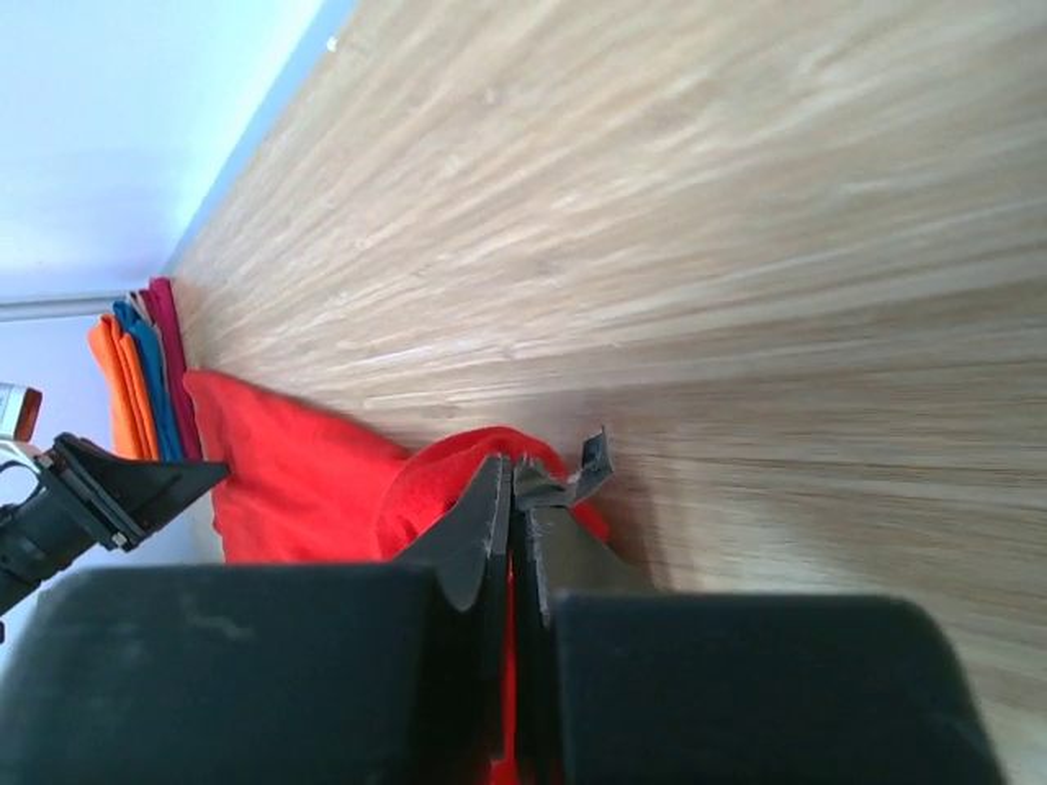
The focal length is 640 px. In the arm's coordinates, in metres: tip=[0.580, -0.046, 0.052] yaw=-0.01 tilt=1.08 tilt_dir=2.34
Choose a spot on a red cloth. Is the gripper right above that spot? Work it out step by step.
Red cloth: pixel (318, 489)
Where the gripper would land: (598, 449)
Gap right in the image ≈ -0.225 m
Gap up in the image ≈ -0.078 m
Image right, in the arm's axes = (cos(yaw), sin(yaw)) = (cos(-0.01), sin(-0.01)) = (1.000, -0.010)
Image up, in the arm's axes = (-sin(yaw), cos(yaw)) = (0.010, 1.000)
Move = gap right · image right + gap up · image up = -0.225 · (1.000, -0.010) + (-0.078) · (0.010, 1.000) = (-0.226, -0.076) m
New position = tip + move = (0.580, -0.046) + (-0.226, -0.076) = (0.354, -0.122) m
Length of the move = √((-0.226)² + (-0.076)²) = 0.238 m
Lined up (within 0.02 m)? 0.238 ≥ 0.02, so no
